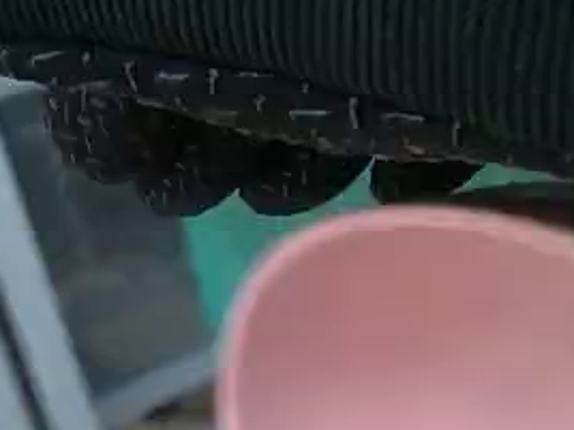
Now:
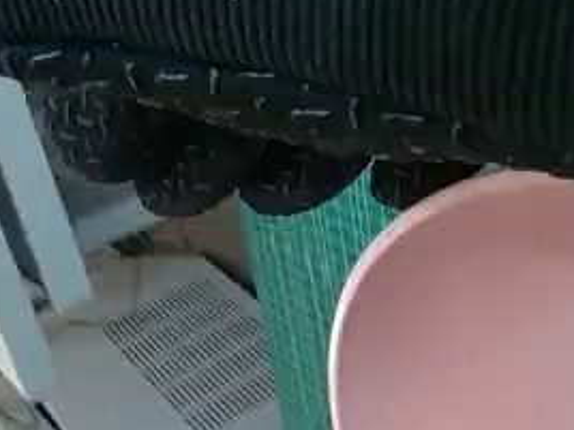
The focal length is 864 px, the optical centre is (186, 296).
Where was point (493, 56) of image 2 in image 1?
on the gripper
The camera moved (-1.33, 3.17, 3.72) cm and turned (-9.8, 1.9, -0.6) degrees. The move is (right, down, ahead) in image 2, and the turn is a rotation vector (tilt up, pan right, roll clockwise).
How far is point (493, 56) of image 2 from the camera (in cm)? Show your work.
Match in image 1: it moves with the camera, so can't triangulate
Depth ~ 6.0 cm
